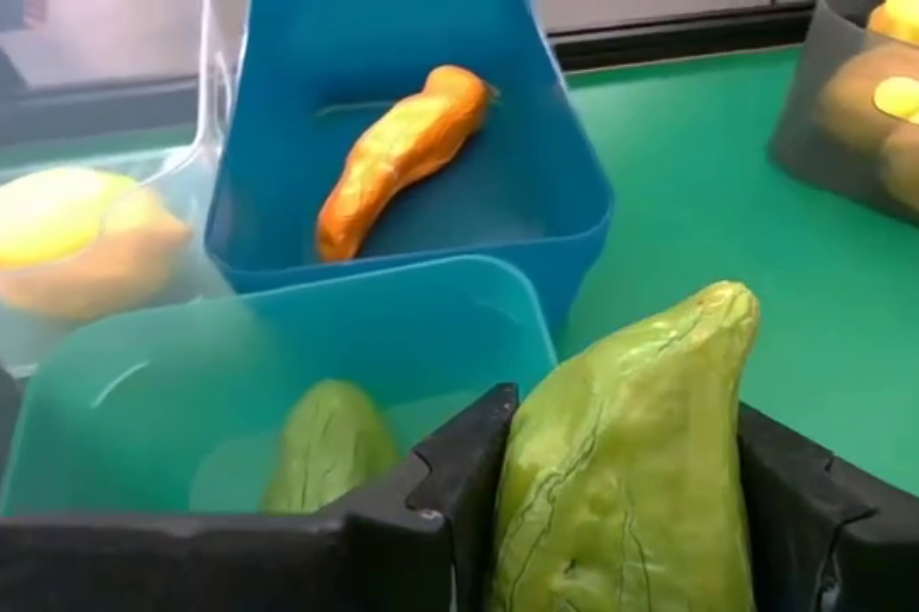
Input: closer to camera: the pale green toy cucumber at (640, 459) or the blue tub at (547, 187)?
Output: the pale green toy cucumber
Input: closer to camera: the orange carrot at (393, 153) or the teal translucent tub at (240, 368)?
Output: the teal translucent tub
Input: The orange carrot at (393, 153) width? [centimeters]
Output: about 3.3 centimeters
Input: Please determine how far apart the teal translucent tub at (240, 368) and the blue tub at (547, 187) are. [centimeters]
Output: about 15.8 centimeters
